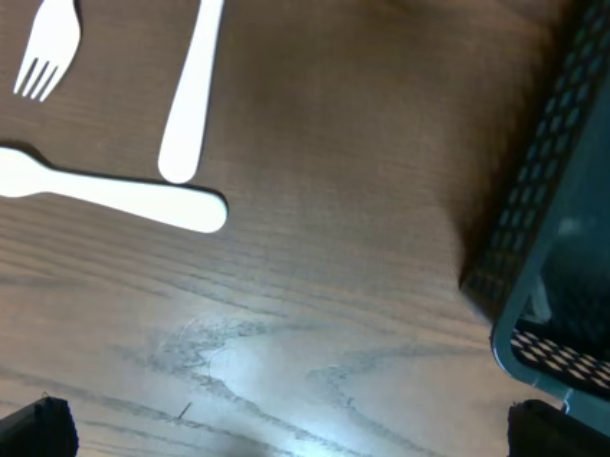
**Question:** Which image half, right or left, should the arm drop a lid in so it shares a side with the part of the dark basket at column 603, row 285?
**Answer:** right

**Question:** Is the horizontal gap from the white handle at column 184, row 207 to the left edge bigger than half the image width?
**Answer:** no

**Question:** In a horizontally flipped copy of this photo, which side would the white plastic fork at column 53, row 43 be on compared with the white handle at column 184, row 207, right or left?
**Answer:** right

**Question:** In standard image coordinates, is the x value of the white plastic fork at column 53, row 43 less than half the image width?
**Answer:** yes

